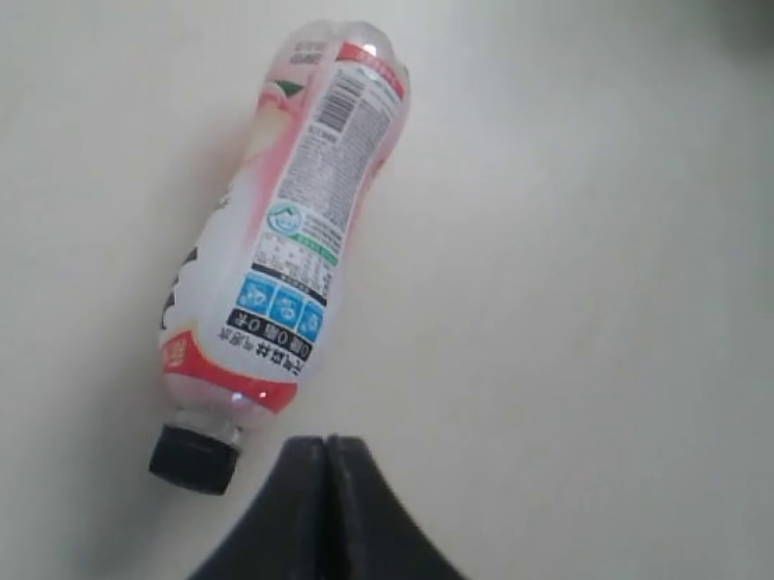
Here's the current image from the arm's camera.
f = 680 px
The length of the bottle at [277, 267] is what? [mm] The physical length of the bottle at [277, 267] comes to roughly 202mm.
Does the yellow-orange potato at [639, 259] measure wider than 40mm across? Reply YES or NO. This photo doesn't show any yellow-orange potato.
